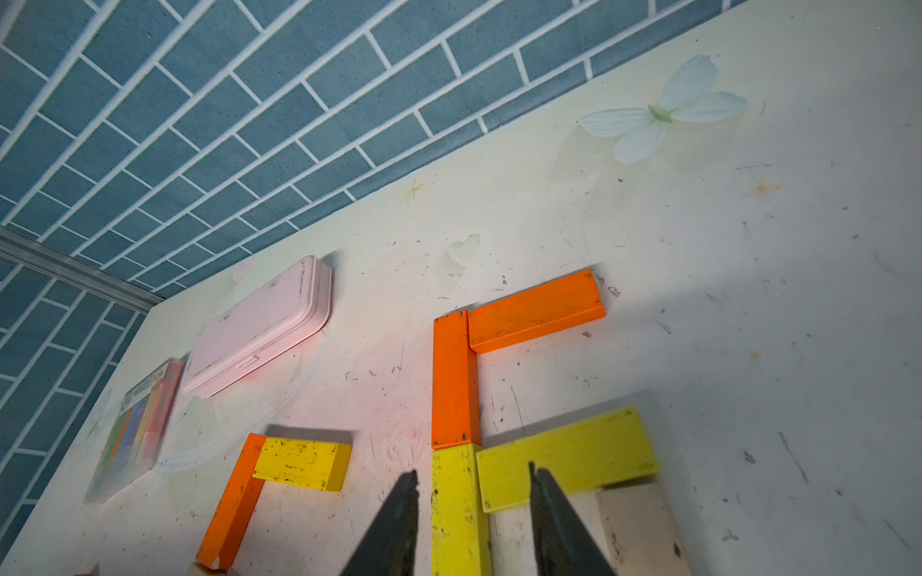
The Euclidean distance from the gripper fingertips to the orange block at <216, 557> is twenty-seven centimetres.
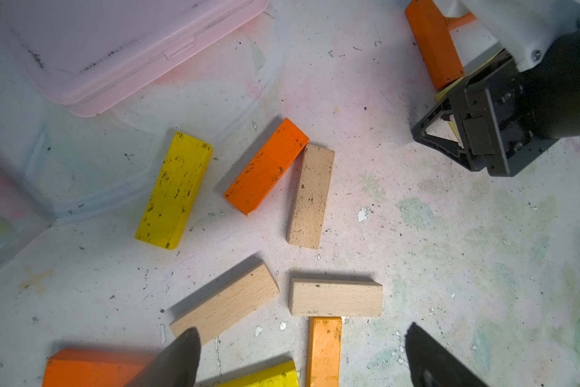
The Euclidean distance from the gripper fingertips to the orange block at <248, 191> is twelve centimetres.
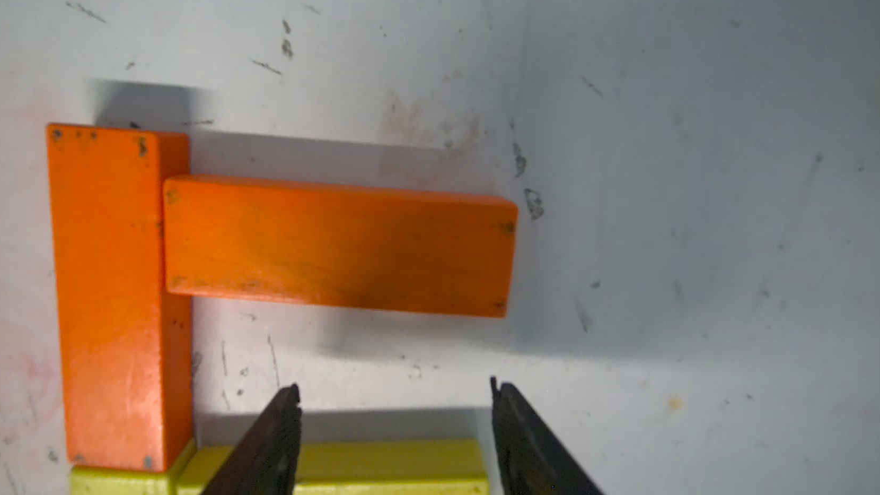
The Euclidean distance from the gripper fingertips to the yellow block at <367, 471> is three centimetres.
